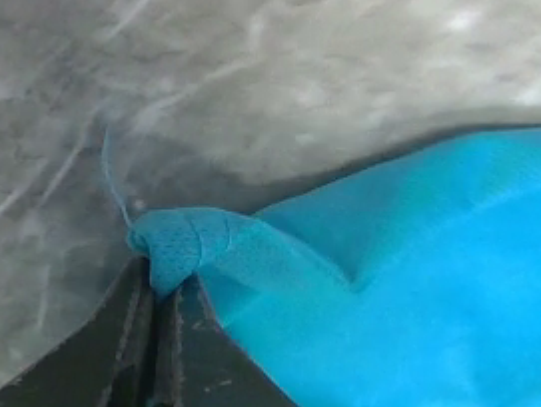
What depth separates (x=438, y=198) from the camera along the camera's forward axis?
21.3 cm

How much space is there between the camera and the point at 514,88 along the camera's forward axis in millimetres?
224

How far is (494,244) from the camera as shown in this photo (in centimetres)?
24.3

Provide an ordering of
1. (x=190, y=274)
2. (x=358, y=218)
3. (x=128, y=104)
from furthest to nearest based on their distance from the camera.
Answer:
(x=358, y=218) → (x=128, y=104) → (x=190, y=274)

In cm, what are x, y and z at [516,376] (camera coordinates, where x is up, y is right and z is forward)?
(-6.0, 8.4, 28.0)

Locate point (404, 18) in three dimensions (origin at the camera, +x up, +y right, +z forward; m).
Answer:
(0.046, 0.033, 0.199)

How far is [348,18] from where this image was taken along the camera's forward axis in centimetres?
19.3

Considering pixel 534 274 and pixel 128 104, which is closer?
pixel 128 104

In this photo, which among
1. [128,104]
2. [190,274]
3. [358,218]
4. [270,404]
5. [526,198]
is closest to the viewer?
[270,404]

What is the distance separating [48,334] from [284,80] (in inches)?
3.54

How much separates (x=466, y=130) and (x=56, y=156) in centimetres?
11.4

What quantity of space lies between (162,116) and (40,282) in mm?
53

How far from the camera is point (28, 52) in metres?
0.166

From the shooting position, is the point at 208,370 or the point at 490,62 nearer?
the point at 208,370

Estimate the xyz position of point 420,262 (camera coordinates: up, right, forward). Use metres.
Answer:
(-0.017, 0.043, 0.233)

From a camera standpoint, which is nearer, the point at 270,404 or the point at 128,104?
the point at 270,404

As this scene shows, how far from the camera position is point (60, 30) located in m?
0.166

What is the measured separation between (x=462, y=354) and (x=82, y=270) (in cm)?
13.3

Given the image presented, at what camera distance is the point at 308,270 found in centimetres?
20.3

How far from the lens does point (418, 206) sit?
0.211 metres

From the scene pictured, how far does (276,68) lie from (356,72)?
0.022 meters

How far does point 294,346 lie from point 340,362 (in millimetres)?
20

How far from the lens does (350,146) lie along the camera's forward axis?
211mm
